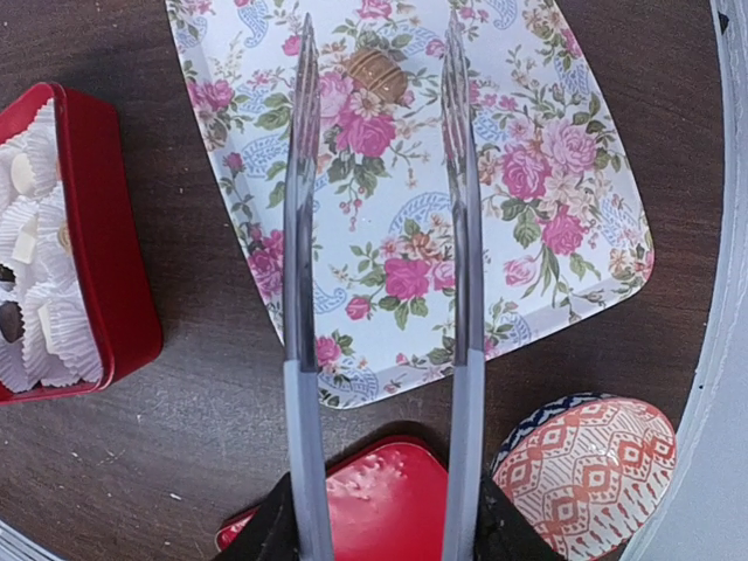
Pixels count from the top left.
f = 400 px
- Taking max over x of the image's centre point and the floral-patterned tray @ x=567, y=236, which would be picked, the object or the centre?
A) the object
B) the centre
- A
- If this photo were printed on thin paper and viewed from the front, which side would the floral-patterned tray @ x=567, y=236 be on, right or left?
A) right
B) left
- A
